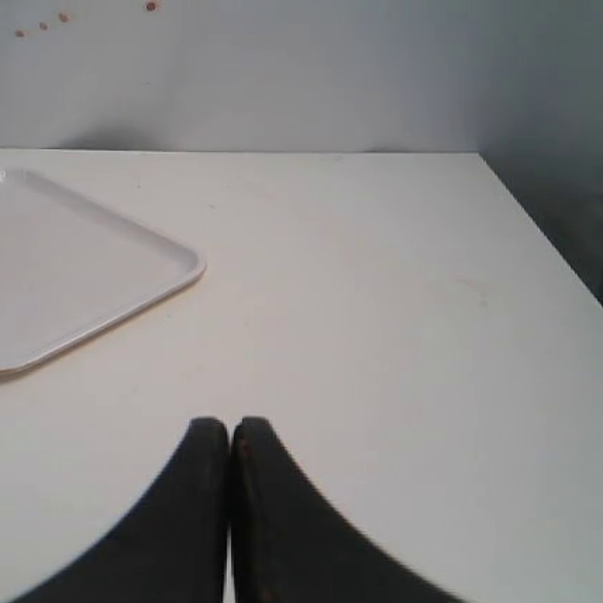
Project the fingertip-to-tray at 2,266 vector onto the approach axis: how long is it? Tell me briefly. 397 mm more.
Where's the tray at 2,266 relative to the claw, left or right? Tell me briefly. I'd say left.
